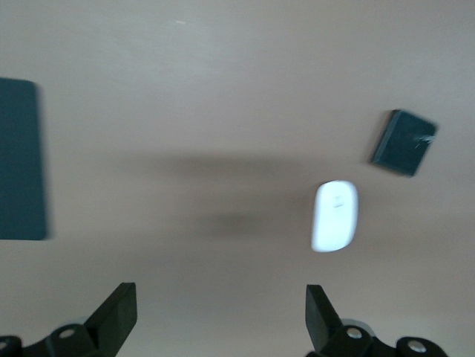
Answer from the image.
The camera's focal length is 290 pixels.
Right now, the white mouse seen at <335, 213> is 0.311 metres from the gripper tips.
